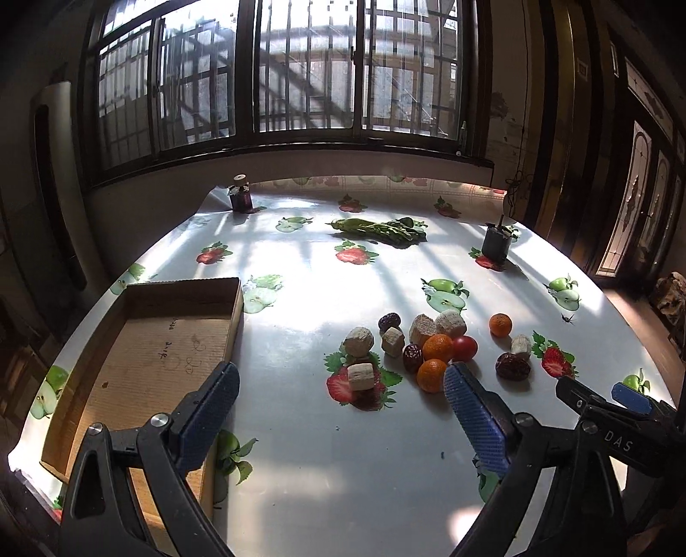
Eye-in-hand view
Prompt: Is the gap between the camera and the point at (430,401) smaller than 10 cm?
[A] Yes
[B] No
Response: B

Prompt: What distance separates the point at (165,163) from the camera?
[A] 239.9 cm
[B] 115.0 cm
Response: B

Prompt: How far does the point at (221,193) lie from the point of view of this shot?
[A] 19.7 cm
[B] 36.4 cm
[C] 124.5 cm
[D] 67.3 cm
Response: D

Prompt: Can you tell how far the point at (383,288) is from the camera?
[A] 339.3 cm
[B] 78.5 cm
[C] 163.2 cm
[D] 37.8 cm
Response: D

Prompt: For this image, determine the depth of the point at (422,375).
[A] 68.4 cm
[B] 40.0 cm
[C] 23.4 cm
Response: C

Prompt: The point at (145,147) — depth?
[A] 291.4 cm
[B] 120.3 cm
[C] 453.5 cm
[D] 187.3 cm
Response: B

